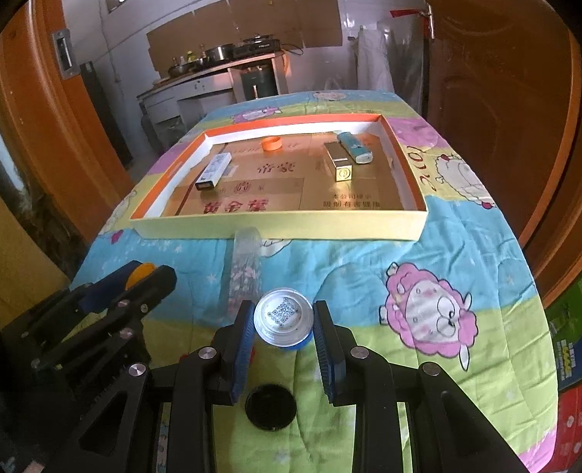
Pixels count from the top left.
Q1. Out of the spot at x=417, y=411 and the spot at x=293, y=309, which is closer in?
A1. the spot at x=417, y=411

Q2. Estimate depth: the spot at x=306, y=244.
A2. 20.1 centimetres

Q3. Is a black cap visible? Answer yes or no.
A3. yes

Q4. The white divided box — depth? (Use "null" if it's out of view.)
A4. null

